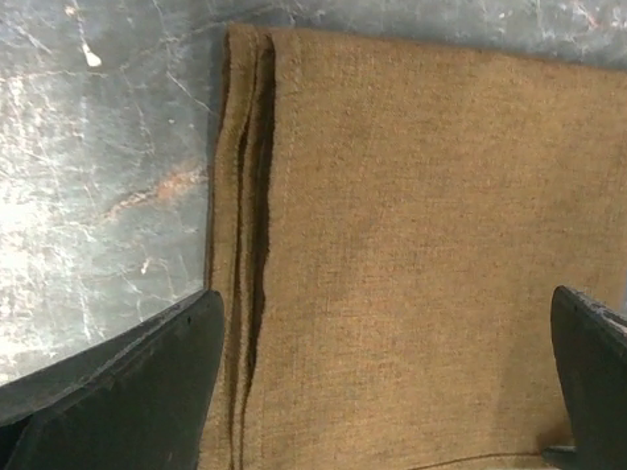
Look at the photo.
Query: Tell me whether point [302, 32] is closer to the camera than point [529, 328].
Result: Yes
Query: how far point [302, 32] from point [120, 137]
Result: Approximately 3.3 in
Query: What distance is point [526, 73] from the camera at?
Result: Approximately 10.2 in
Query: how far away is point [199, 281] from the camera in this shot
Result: Approximately 10.3 in
